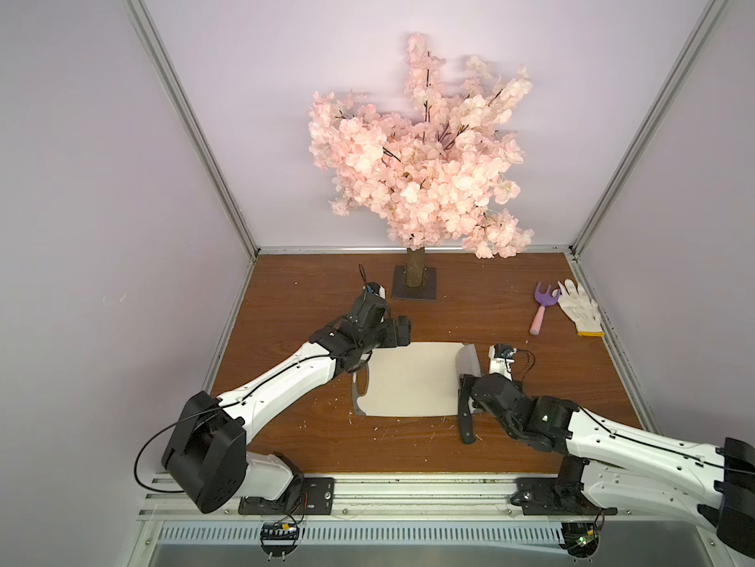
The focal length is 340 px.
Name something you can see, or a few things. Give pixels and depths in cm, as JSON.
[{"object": "white work glove yellow cuff", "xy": [585, 313], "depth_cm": 105.4}, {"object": "pink cherry blossom tree", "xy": [438, 170], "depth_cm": 65.9}, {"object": "aluminium front rail", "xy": [353, 497], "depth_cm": 76.2}, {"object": "dark metal tree base plate", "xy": [400, 288], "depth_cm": 112.5}, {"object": "purple pink garden fork", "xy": [547, 298], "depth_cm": 107.5}]
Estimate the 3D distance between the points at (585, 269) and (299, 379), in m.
1.116
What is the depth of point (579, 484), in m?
0.631
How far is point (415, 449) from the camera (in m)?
0.818
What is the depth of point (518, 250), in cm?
77.1
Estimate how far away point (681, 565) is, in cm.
68.0
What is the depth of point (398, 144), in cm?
73.9
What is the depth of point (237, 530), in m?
0.721
